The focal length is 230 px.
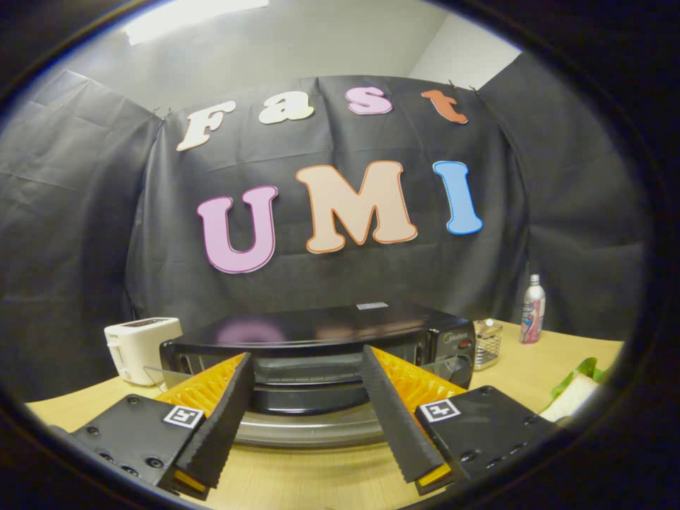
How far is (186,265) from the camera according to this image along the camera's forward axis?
0.70 meters

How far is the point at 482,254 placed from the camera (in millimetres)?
729

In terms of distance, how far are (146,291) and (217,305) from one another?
34.3 centimetres

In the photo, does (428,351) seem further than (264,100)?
No

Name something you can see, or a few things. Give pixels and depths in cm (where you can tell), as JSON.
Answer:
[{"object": "silver door handle", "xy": [304, 429]}, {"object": "sandwich", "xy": [568, 398]}, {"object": "spray bottle", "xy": [533, 310]}, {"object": "small wire holder", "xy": [487, 344]}, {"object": "white pop-up toaster", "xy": [138, 347], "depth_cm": 31.3}, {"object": "black toaster oven", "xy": [340, 327], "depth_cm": 25.0}]

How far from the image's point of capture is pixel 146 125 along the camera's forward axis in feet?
2.25

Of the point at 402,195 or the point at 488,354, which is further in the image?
the point at 402,195

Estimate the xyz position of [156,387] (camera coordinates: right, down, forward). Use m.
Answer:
(-0.398, 0.343, 0.307)

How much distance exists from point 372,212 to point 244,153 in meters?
0.54

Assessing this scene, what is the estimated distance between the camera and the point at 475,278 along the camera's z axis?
722 mm

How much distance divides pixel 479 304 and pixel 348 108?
1.01 metres

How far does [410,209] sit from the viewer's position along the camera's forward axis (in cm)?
73.1

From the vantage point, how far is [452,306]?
0.71 m

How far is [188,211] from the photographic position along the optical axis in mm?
722

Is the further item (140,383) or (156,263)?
(156,263)

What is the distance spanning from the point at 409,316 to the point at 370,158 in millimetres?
667

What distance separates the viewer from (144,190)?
711mm

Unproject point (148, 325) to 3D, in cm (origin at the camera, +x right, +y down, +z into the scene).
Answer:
(-45.1, 19.2, 38.8)
